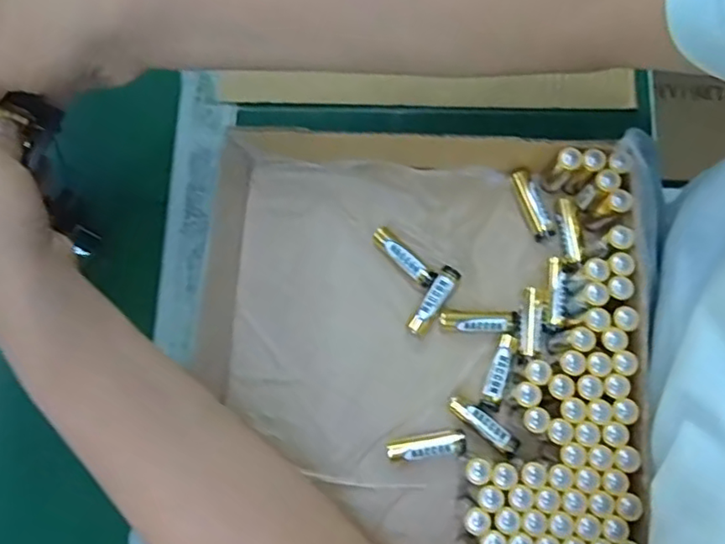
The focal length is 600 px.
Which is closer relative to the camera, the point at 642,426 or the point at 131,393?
the point at 131,393

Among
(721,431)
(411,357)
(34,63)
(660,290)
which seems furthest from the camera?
(411,357)

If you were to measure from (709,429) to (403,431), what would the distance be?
0.17 meters

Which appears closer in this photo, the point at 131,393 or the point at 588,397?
the point at 131,393

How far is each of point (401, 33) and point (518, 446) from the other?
0.820 feet

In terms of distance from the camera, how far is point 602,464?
32.6cm

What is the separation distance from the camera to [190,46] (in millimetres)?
319

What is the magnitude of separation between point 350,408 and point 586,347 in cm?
15.0

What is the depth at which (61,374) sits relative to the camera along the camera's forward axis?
273 mm

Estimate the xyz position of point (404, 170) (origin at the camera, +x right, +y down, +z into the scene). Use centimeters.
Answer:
(2.9, -7.0, 41.2)

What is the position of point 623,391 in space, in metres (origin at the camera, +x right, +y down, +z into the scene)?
(0.145, 0.067, 0.333)

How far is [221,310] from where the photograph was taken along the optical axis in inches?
15.35

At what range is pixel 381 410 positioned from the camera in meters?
0.39

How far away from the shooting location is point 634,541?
317 mm

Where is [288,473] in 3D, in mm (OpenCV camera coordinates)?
(-40, 109, 322)

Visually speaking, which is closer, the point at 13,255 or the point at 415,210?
the point at 13,255

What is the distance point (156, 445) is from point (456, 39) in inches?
10.14

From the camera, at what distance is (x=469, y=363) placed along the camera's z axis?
384mm

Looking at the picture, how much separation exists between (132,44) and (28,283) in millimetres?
134

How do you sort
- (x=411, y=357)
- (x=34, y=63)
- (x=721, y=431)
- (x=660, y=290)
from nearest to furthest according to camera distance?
(x=721, y=431)
(x=34, y=63)
(x=660, y=290)
(x=411, y=357)

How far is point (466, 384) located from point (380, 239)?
10.9cm

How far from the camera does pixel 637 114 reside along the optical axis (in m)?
0.42

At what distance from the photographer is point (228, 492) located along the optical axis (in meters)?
0.30
